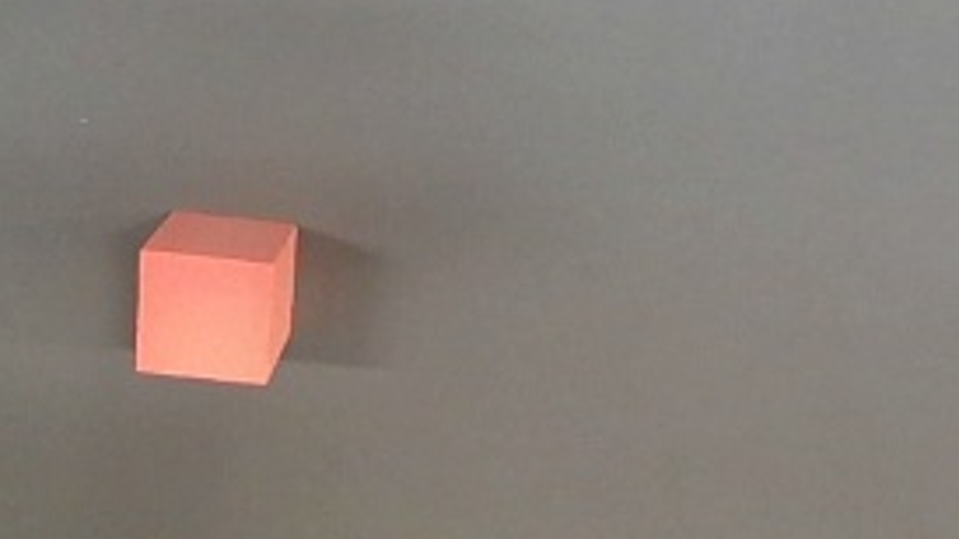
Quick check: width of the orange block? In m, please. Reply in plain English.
I'd say 0.07 m.
